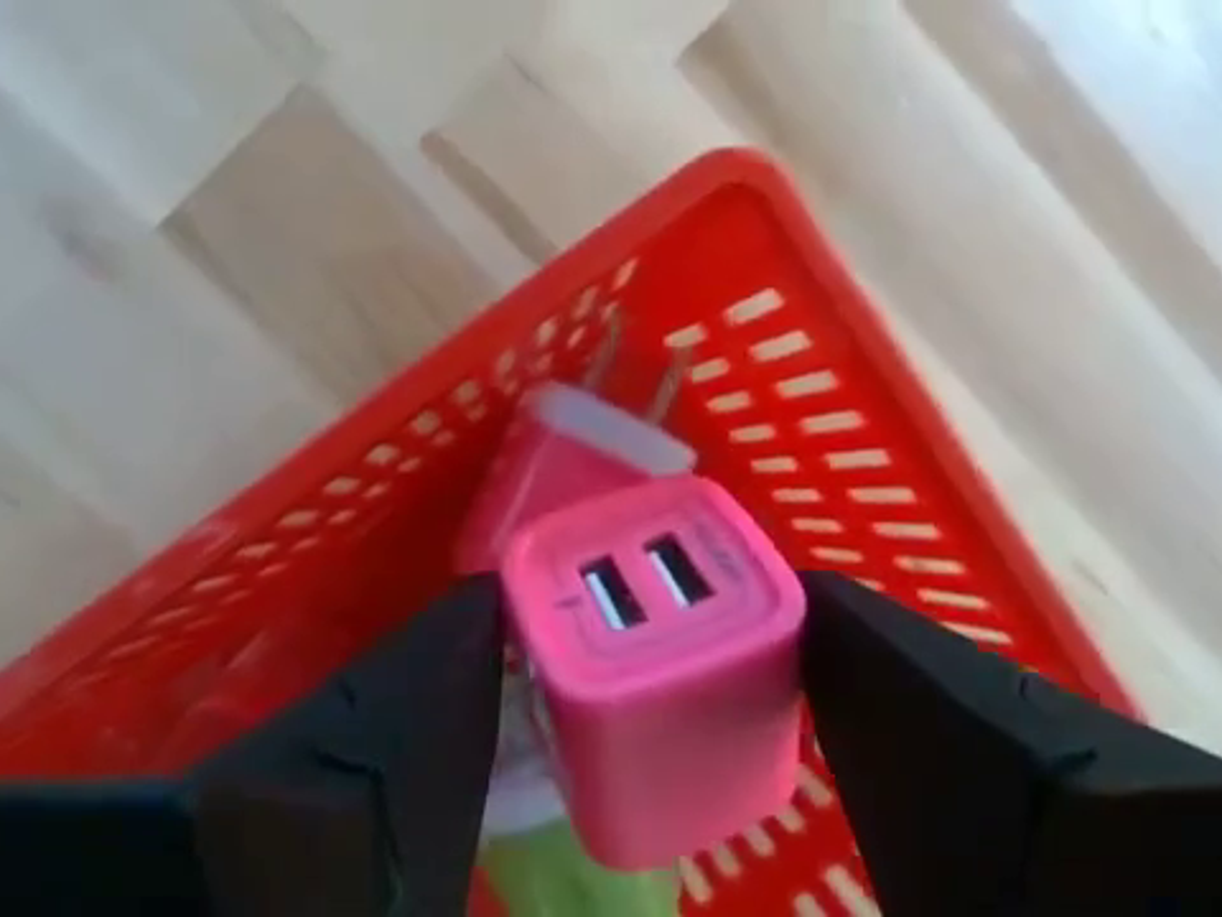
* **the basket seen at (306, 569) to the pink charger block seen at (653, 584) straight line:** 3.0 in.
